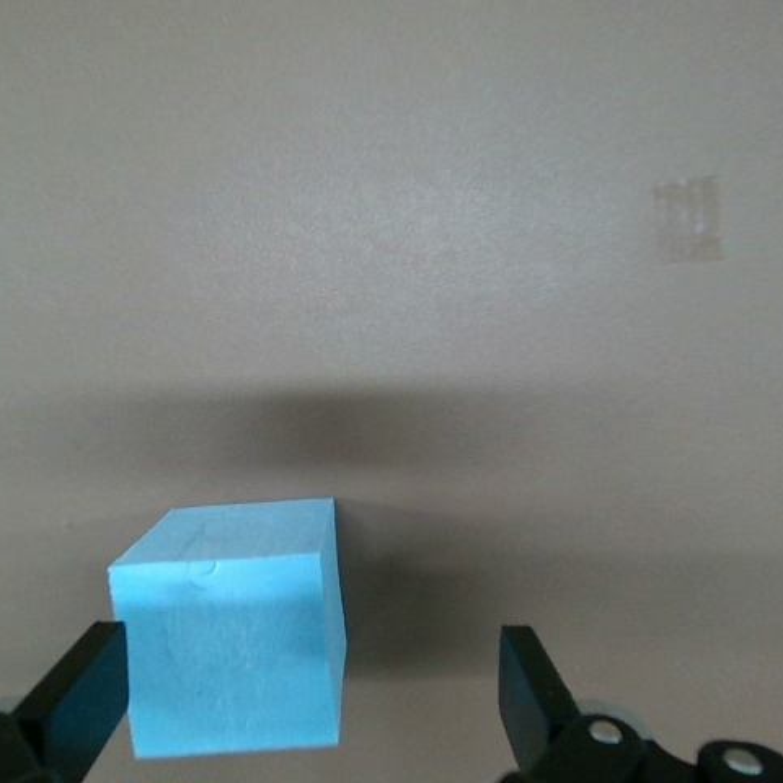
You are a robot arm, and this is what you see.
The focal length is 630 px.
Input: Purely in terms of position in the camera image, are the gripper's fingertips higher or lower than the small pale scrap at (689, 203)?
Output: lower
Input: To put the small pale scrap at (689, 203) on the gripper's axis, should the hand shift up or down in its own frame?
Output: up
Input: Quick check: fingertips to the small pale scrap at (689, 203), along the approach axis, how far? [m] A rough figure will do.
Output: 0.07 meters
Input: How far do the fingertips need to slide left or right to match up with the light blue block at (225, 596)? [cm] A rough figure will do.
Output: 3 centimeters to the left
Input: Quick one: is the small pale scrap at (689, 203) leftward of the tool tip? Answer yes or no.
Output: no
